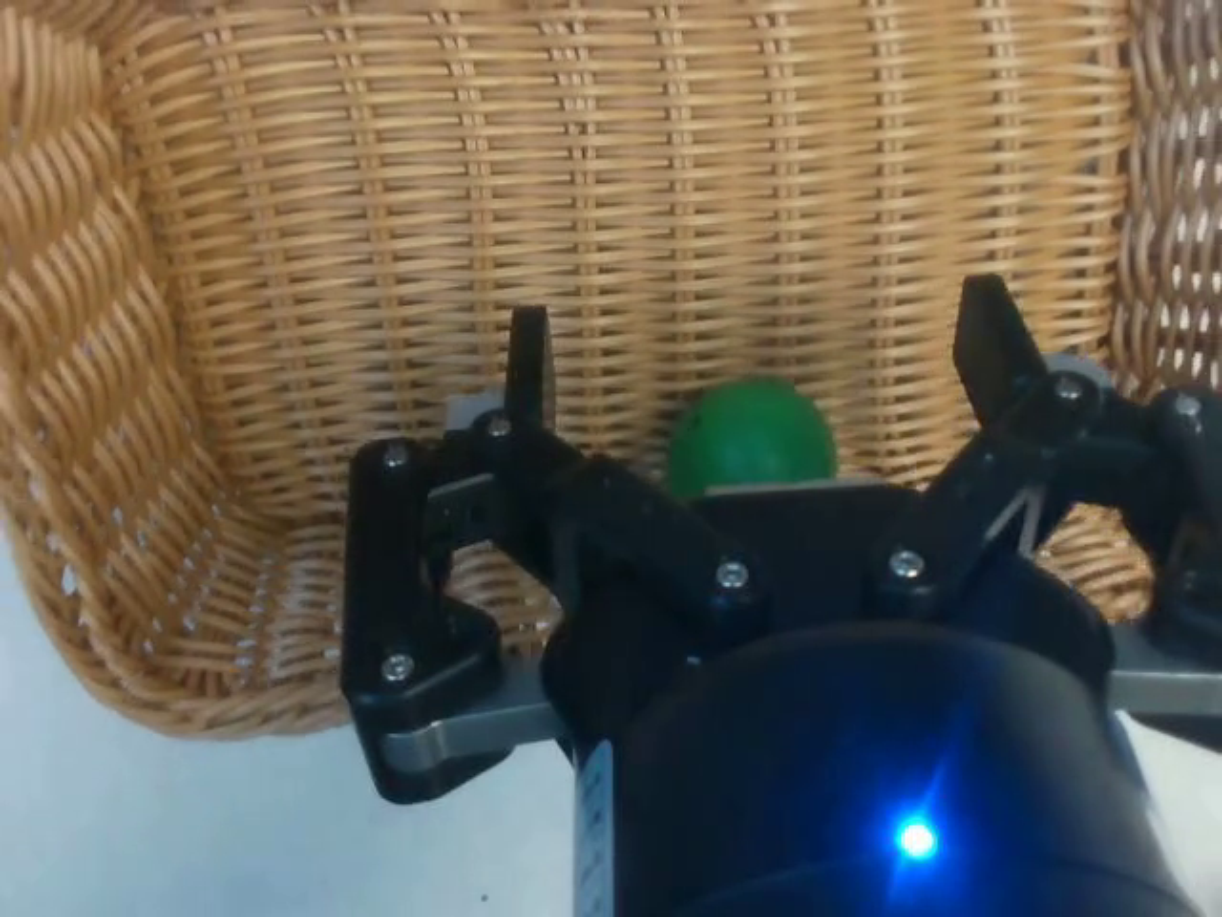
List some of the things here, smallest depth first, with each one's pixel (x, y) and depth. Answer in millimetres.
1. wicker basket: [247, 245]; 285 mm
2. green ball: [760, 430]; 287 mm

